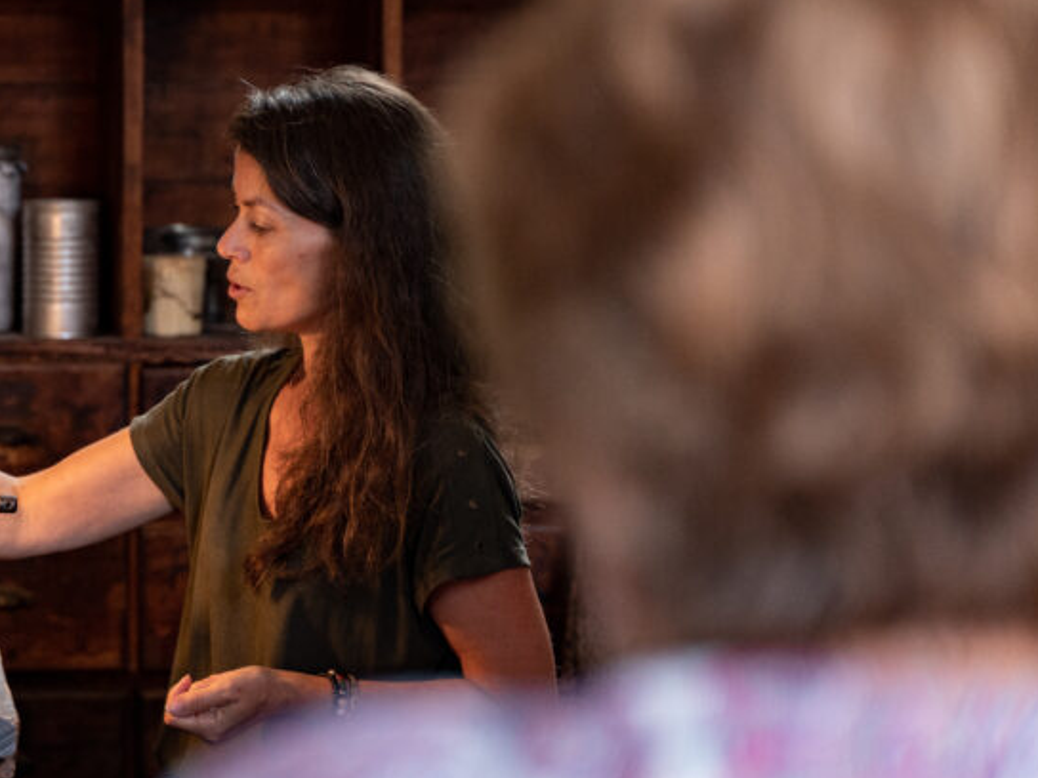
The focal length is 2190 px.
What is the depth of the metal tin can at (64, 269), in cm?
428.9
